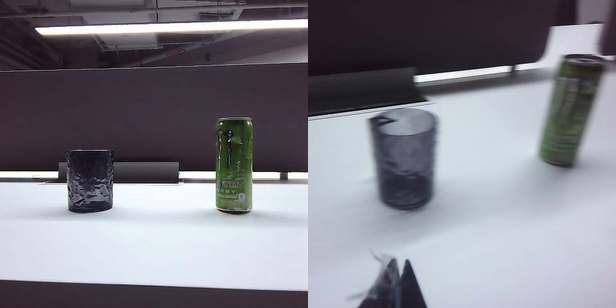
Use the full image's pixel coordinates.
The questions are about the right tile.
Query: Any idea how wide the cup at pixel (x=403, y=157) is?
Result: It measures about 6.7 cm.
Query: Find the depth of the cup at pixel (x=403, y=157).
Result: Close to 30.7 cm.
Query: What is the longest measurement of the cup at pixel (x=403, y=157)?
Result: close to 12.3 cm
